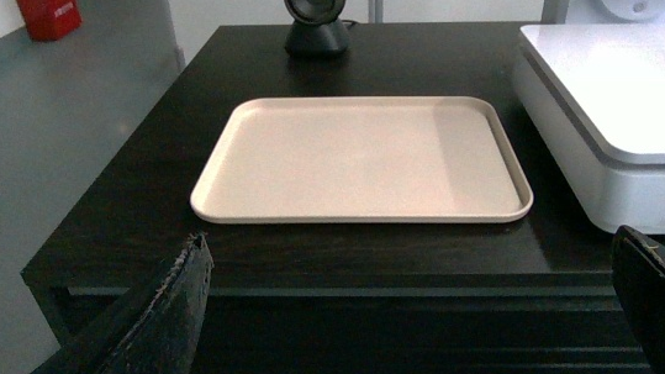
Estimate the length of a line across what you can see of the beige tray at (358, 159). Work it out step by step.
True span ≈ 30.2 cm
Edge pixels: (208, 160), (516, 159)
Apparent span = √((516 − 208)² + (160 − 159)²) = 308 px
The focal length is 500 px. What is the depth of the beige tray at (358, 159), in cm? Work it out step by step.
Distance = focal length × true span ÷ apparent span = 500 × 30.2 ÷ 308 = 49.0 cm
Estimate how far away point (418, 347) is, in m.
0.392
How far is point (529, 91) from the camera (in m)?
0.535
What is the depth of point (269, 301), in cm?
38.5
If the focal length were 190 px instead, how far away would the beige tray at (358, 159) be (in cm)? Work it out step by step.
Distance = focal length × true span ÷ apparent span = 190 × 30.2 ÷ 308 = 18.6 cm
